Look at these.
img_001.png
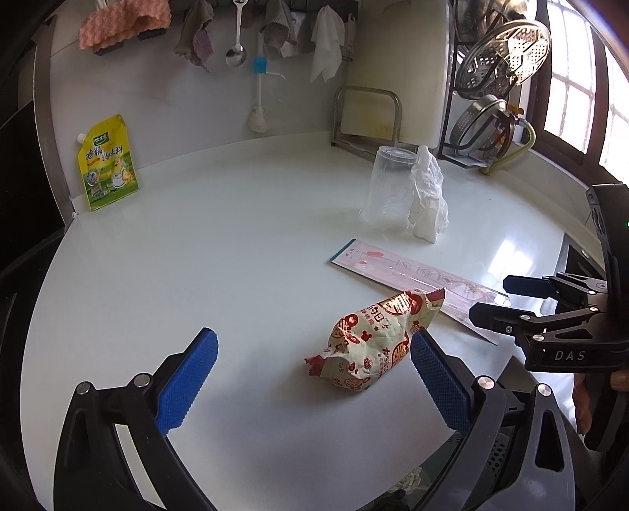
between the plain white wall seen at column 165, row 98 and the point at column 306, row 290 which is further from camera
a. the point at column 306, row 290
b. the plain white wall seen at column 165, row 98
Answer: b. the plain white wall seen at column 165, row 98
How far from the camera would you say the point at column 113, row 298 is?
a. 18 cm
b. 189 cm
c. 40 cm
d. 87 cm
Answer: a. 18 cm
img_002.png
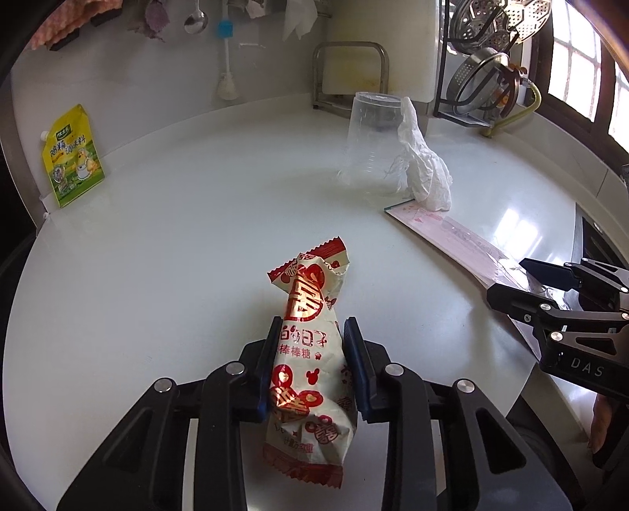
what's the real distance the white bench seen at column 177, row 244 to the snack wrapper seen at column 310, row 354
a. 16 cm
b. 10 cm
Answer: a. 16 cm
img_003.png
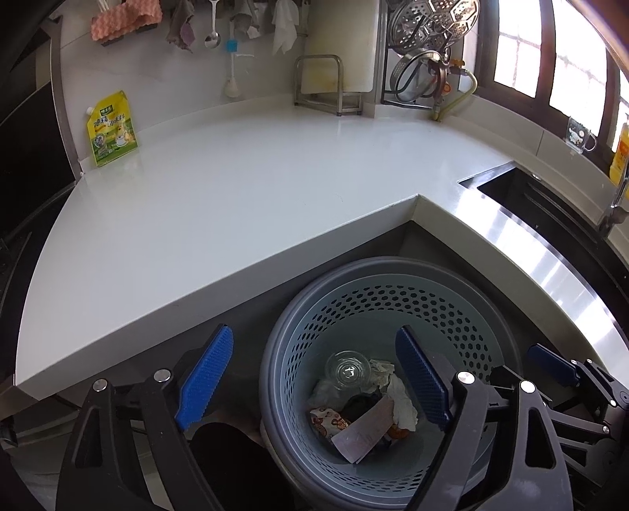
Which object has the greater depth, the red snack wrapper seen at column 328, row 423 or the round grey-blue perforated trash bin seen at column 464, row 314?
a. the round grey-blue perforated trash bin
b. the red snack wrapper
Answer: b. the red snack wrapper
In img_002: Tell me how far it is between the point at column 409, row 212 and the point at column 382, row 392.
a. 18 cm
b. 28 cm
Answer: a. 18 cm
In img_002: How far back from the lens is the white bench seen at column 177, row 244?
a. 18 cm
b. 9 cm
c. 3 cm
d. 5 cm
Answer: a. 18 cm
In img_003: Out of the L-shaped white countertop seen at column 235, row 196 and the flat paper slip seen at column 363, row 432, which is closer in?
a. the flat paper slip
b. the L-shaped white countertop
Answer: b. the L-shaped white countertop
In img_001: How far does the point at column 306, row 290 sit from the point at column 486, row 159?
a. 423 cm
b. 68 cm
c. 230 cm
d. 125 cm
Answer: b. 68 cm
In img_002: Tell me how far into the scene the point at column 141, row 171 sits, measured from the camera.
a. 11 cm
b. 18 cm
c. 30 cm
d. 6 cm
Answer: c. 30 cm
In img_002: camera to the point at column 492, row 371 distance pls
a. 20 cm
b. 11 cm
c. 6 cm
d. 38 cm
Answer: b. 11 cm
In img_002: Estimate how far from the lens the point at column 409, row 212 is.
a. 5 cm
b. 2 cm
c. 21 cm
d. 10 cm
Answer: c. 21 cm
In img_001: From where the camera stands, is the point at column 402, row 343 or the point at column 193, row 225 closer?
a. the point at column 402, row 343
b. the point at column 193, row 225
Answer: a. the point at column 402, row 343
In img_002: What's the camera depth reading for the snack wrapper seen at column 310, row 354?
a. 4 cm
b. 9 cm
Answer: b. 9 cm
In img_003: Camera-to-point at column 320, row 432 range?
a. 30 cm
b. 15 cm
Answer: a. 30 cm
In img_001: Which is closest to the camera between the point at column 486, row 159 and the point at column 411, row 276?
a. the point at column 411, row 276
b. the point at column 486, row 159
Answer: a. the point at column 411, row 276
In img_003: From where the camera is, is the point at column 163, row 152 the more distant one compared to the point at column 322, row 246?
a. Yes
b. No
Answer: a. Yes
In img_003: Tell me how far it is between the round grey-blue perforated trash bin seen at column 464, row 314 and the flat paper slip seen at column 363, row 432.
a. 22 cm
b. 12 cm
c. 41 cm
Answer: a. 22 cm
